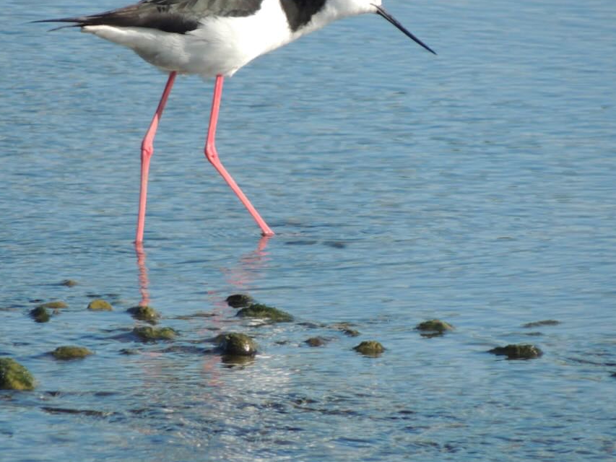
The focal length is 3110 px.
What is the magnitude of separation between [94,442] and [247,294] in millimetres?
3926

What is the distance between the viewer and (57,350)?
1350 centimetres

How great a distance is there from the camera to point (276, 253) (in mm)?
17017

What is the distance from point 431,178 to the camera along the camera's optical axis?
63.6 feet

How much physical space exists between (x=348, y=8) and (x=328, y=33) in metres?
8.49

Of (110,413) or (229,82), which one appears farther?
(229,82)

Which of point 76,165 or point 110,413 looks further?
point 76,165

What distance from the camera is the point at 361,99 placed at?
23003mm

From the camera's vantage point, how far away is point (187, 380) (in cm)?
1297

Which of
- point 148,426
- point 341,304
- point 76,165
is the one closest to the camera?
point 148,426

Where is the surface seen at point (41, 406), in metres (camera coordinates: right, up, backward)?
(-1.06, -0.70, -12.36)

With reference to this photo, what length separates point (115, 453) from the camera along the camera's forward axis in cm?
1149

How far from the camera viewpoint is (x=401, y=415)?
12343 mm

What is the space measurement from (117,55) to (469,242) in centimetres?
982

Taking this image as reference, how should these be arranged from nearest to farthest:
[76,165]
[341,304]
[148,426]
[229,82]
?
[148,426]
[341,304]
[76,165]
[229,82]

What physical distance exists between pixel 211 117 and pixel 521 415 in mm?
7135

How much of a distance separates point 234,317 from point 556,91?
8.97 m

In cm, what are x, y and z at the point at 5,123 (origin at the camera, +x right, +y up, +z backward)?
(-211, 75, -2168)

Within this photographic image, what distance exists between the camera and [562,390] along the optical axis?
12.9 m

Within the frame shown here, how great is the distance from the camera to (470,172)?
64.3 feet

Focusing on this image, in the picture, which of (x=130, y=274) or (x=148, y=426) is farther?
(x=130, y=274)

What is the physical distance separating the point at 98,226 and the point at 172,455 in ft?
21.0

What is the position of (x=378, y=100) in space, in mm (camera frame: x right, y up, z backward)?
(517, 961, -22942)
